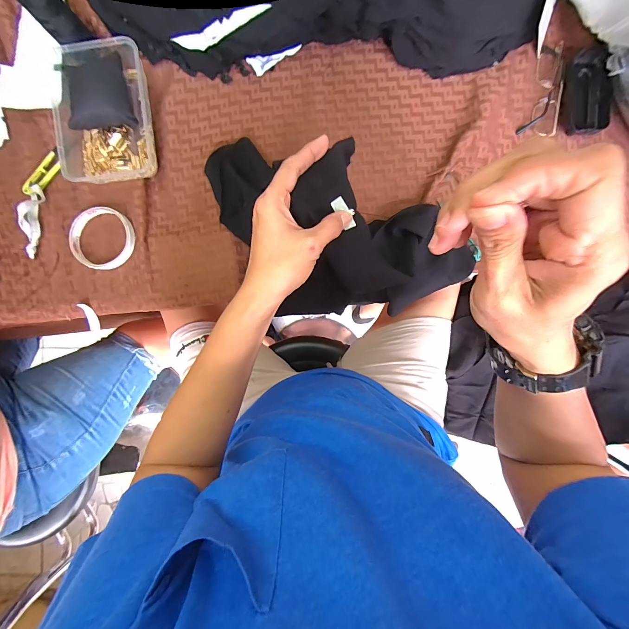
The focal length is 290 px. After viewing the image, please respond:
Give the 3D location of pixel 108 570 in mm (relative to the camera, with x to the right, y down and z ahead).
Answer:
(-141, 175, 198)

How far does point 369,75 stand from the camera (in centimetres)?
42.2

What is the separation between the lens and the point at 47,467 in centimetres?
52.0

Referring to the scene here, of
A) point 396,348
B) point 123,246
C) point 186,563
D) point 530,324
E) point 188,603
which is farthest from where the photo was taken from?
point 396,348

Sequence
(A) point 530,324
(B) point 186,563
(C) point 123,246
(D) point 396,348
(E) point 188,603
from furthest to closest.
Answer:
(D) point 396,348
(C) point 123,246
(B) point 186,563
(E) point 188,603
(A) point 530,324

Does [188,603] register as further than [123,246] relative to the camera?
No

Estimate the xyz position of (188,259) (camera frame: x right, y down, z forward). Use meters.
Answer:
(-0.176, -0.077, 0.404)

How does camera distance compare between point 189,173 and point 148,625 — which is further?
point 189,173

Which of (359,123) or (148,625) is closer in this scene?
(148,625)

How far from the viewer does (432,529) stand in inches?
8.64

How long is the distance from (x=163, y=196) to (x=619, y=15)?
595 mm

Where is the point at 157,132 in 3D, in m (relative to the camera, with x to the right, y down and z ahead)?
(-0.223, -0.259, 0.414)

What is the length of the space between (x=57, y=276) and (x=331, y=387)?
421mm

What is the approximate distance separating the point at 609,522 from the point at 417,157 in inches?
17.42

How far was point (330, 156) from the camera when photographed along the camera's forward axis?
278 mm

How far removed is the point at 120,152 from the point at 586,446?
63.6cm

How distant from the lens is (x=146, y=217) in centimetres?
41.2

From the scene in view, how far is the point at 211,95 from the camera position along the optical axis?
0.420 m

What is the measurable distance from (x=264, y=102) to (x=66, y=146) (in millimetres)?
274

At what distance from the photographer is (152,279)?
1.335 feet

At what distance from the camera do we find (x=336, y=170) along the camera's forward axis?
0.922ft

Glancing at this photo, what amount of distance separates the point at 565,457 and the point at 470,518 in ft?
0.427

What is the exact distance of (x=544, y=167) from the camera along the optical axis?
4.60 inches
